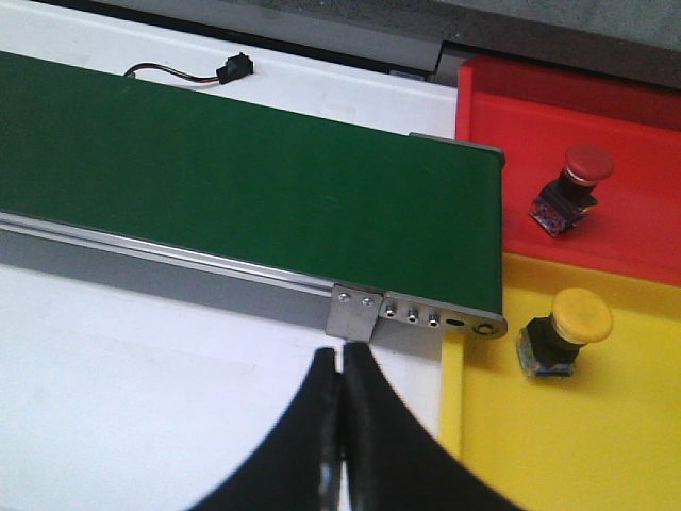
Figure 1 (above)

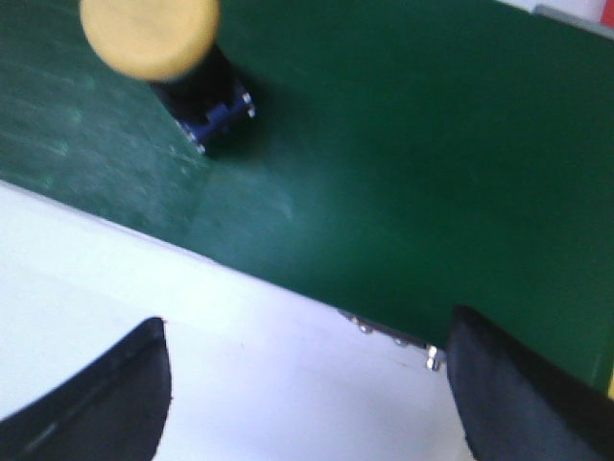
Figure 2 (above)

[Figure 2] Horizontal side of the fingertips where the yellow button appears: left
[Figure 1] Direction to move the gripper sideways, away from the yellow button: left.
